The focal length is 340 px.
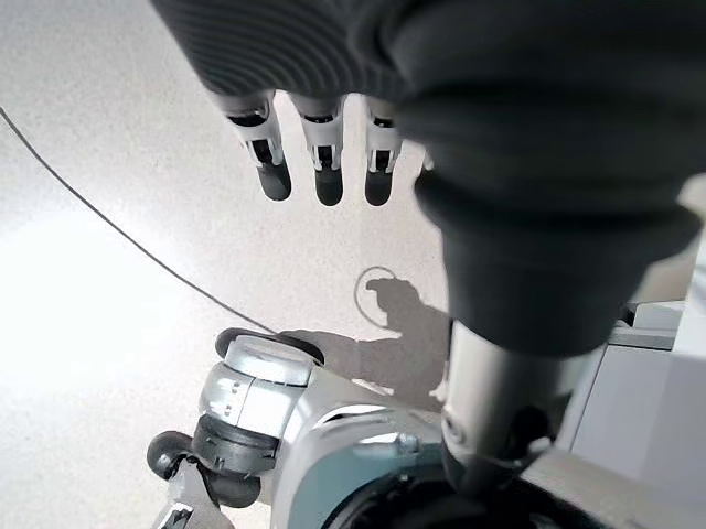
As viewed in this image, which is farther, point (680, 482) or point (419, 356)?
point (419, 356)

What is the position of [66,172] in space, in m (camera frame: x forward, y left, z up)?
(0.545, 0.450, 0.190)

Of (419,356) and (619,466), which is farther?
(419,356)

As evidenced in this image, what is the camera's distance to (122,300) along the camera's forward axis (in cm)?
54.9

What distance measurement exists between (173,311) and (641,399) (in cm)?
76.4

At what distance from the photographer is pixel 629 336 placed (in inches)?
24.03

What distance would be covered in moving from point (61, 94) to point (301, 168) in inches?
15.92

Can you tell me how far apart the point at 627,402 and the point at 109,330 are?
834 mm

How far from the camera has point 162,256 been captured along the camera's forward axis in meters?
0.573

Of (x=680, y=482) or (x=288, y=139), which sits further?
(x=288, y=139)

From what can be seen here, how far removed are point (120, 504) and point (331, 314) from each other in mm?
442

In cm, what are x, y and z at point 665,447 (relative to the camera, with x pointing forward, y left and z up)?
(47.1, -44.2, -21.9)

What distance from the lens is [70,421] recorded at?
1.669 ft

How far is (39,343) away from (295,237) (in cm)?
43.0

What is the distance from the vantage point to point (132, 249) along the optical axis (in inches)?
22.08

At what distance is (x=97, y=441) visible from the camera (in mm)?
516

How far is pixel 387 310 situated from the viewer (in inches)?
27.33

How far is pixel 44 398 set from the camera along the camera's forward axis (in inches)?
19.79

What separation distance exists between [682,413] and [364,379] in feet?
1.565

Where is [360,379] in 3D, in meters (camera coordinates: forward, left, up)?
(0.664, -0.024, -0.175)

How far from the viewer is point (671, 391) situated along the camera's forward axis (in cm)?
50.5
